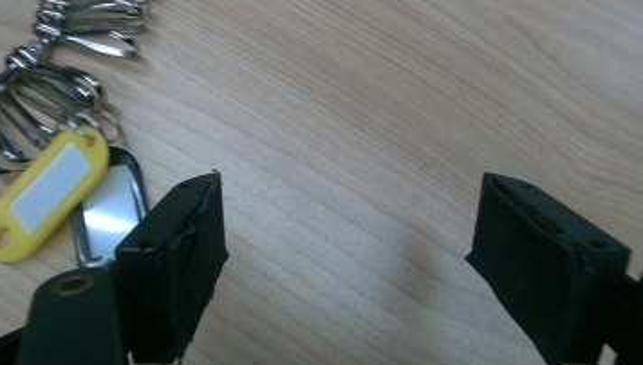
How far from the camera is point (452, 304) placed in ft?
0.41

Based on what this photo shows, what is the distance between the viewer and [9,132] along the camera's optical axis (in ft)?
0.42

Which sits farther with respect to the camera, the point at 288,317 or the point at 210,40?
the point at 210,40

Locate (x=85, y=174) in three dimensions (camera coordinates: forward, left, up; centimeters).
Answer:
(12.1, 7.4, 0.3)

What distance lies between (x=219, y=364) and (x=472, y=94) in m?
0.13

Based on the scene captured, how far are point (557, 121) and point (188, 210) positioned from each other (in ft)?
0.45

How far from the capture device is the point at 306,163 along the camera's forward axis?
134 millimetres

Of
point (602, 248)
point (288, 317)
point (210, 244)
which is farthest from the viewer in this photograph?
point (288, 317)

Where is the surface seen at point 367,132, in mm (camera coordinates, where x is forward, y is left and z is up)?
(139, -16, 18)

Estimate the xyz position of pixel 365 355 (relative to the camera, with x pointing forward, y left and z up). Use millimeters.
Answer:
(117, -13, -51)

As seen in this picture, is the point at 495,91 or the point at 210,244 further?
the point at 495,91

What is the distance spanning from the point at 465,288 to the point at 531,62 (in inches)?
3.67

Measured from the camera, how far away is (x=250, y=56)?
0.476ft

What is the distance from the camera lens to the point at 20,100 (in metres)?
0.13

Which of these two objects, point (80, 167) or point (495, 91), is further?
point (495, 91)

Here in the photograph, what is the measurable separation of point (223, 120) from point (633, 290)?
118 mm

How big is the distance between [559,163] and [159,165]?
140 mm

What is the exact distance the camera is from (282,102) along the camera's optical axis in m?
0.14

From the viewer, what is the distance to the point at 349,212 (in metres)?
0.13

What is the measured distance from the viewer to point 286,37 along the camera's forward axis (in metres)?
0.15

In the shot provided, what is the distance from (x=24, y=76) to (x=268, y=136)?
8.8 cm

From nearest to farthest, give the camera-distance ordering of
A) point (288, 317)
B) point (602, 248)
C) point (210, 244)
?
1. point (602, 248)
2. point (210, 244)
3. point (288, 317)

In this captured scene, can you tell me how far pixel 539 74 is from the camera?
152mm
